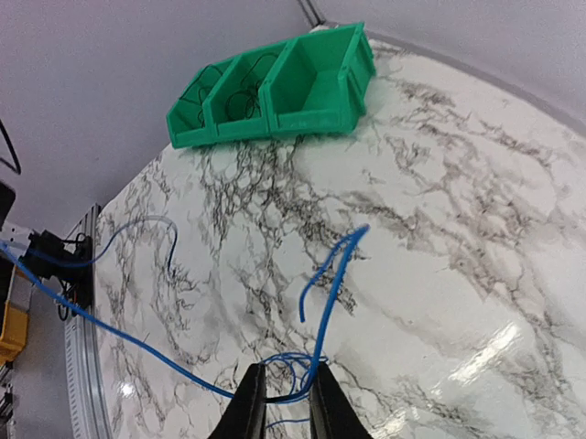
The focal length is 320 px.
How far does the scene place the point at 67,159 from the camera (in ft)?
2.066

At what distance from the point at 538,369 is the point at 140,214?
0.632m

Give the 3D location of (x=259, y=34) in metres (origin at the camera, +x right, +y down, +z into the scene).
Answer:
(-0.061, -0.432, 0.659)

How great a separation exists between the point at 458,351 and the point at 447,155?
8.12 inches

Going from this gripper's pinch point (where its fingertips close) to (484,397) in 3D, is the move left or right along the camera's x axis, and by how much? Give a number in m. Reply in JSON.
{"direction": "right", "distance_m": 0.155}

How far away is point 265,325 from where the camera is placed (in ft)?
1.039

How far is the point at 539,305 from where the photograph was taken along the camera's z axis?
195 millimetres

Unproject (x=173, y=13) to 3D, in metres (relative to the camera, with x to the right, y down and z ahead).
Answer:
(-0.239, -0.435, 0.549)

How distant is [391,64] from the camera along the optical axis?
43.6cm

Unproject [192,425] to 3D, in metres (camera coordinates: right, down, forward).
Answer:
(-0.103, 0.232, 0.288)

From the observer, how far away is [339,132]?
0.383 m

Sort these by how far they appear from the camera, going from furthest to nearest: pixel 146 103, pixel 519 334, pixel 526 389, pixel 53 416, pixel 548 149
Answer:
1. pixel 146 103
2. pixel 53 416
3. pixel 548 149
4. pixel 519 334
5. pixel 526 389

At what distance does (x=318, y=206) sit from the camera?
36.5 centimetres

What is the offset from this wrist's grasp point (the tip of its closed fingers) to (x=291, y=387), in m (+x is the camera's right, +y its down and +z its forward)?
(0.005, 0.108, 0.174)

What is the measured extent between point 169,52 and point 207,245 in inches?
18.26

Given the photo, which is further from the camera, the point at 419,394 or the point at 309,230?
the point at 309,230

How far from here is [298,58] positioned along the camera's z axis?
1.491 ft

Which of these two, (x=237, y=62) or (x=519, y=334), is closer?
(x=519, y=334)

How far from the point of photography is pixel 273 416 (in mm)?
259

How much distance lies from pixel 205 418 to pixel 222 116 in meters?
0.439

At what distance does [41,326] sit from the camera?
0.594 metres

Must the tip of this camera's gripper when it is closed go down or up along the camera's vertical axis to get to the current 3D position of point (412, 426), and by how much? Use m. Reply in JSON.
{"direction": "down", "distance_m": 0.116}

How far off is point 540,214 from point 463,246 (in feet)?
0.282

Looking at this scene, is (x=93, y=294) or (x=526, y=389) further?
(x=93, y=294)

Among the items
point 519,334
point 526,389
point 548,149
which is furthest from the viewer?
point 548,149

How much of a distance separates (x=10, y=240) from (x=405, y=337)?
62.2 centimetres

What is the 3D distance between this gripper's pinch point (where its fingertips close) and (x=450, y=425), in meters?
0.193
